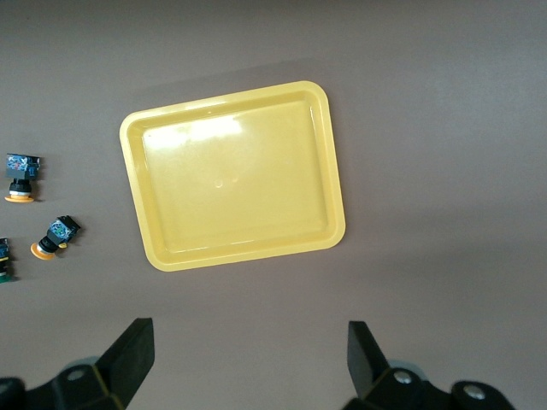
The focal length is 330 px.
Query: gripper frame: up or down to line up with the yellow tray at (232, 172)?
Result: up
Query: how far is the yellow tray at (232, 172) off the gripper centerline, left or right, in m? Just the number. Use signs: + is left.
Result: 0.057
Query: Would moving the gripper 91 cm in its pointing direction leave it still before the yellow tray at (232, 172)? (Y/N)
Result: N
